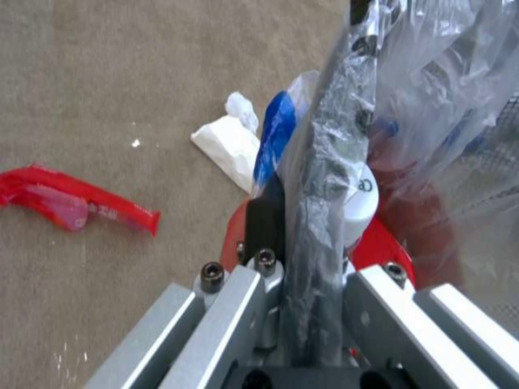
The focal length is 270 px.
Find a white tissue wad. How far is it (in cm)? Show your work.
Location: (224, 139)
Edge pixels: (218, 166), (251, 132)
Apparent size = √((251 - 218)² + (166 - 132)²) = 47 px
Physical size ≈ 9.9 cm
Distance from the camera = focal length · physical size / apparent size = 270 · 9.9 / 47 = 56.9 cm
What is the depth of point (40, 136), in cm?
42.8
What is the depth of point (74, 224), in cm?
39.6
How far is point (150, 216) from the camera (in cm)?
43.3
